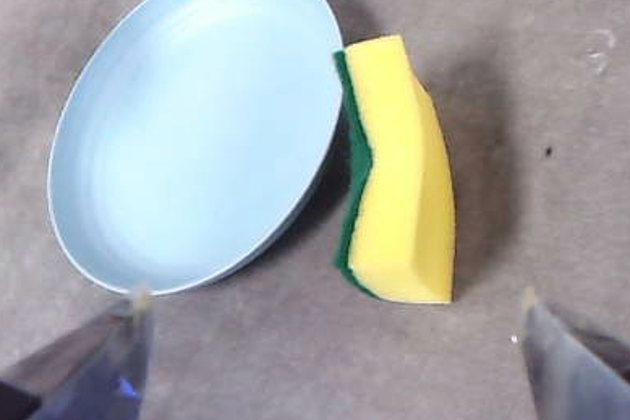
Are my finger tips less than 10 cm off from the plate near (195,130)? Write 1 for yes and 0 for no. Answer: 0
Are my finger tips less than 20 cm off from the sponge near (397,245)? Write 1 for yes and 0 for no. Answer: 1
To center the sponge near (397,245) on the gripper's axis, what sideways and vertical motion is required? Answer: right by 2.2 cm, down by 5.1 cm
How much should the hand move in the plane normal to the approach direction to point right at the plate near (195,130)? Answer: left by 8.4 cm, down by 6.1 cm
